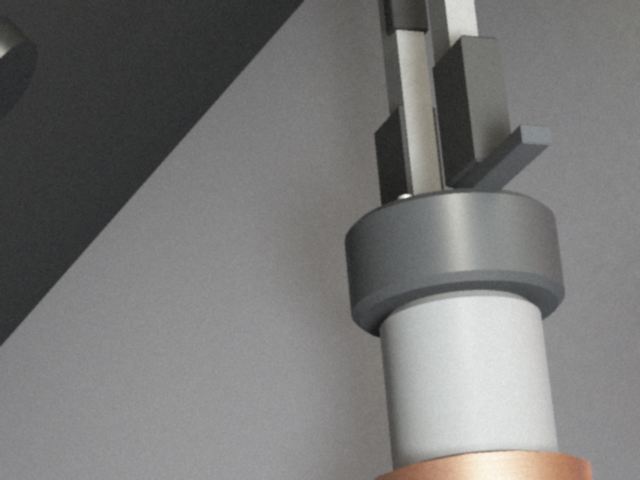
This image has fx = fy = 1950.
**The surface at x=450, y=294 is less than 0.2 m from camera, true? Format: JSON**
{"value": false}

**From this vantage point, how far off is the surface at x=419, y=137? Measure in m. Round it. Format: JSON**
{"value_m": 0.63}

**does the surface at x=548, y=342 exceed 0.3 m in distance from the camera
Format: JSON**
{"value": true}

